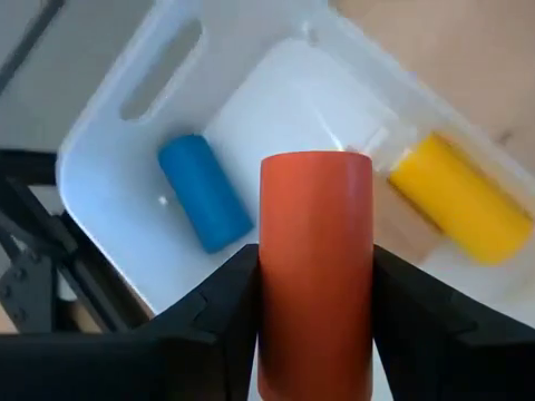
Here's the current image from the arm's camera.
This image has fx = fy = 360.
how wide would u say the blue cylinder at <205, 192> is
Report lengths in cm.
about 2.9 centimetres
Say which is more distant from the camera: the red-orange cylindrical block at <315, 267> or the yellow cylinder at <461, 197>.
the yellow cylinder
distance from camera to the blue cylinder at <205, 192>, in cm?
about 19.7 centimetres
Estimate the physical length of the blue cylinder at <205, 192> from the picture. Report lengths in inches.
about 2.6 inches
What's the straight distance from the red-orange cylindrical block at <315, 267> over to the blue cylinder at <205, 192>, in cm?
about 12.8 centimetres
